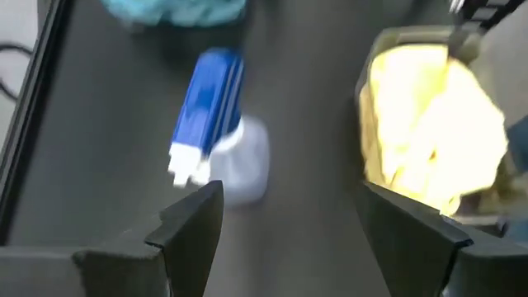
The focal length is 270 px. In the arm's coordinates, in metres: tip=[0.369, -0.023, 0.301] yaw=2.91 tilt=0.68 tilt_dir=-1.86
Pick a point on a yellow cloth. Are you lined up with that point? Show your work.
Yellow cloth: at (435, 141)
Going straight down, the gripper lands at: (263, 230)
Gap right in the image ~ 0.199 m
Gap up in the image ~ 0.097 m
Image right, in the arm's axes = (cos(yaw), sin(yaw)) = (cos(2.91), sin(2.91)) = (-0.973, 0.230)
Image up, in the arm's axes = (-sin(yaw), cos(yaw)) = (-0.230, -0.973)
Move = gap right * image right + gap up * image up = 0.199 * (-0.973, 0.230) + 0.097 * (-0.230, -0.973) = (-0.216, -0.049) m
New position = tip + move = (0.369, -0.023) + (-0.216, -0.049) = (0.153, -0.072) m
Length of the move = sqrt((-0.216)**2 + (-0.049)**2) = 0.221 m
Lined up (within 0.02 m)? 0.221 >= 0.02, so no
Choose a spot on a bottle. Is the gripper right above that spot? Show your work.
Bottle: at (208, 131)
Going straight down, the gripper lands at: (263, 230)
Gap right in the image ~ -0.041 m
Gap up in the image ~ 0.041 m
Image right, in the arm's axes = (cos(yaw), sin(yaw)) = (cos(2.91), sin(2.91)) = (-0.973, 0.230)
Image up, in the arm's axes = (-sin(yaw), cos(yaw)) = (-0.230, -0.973)
Move = gap right * image right + gap up * image up = -0.041 * (-0.973, 0.230) + 0.041 * (-0.230, -0.973) = (0.030, -0.049) m
New position = tip + move = (0.369, -0.023) + (0.030, -0.049) = (0.399, -0.072) m
Length of the move = sqrt(0.030**2 + (-0.049)**2) = 0.057 m
Lined up (within 0.02 m)? 0.057 >= 0.02, so no
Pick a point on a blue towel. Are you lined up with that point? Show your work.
Blue towel: at (186, 12)
Going straight down, the gripper lands at: (263, 230)
Gap right in the image ~ -0.135 m
Gap up in the image ~ 0.346 m
Image right, in the arm's axes = (cos(yaw), sin(yaw)) = (cos(2.91), sin(2.91)) = (-0.973, 0.230)
Image up, in the arm's axes = (-sin(yaw), cos(yaw)) = (-0.230, -0.973)
Move = gap right * image right + gap up * image up = -0.135 * (-0.973, 0.230) + 0.346 * (-0.230, -0.973) = (0.052, -0.368) m
New position = tip + move = (0.369, -0.023) + (0.052, -0.368) = (0.421, -0.391) m
Length of the move = sqrt(0.052**2 + (-0.368)**2) = 0.372 m
Lined up (within 0.02 m)? 0.372 >= 0.02, so no
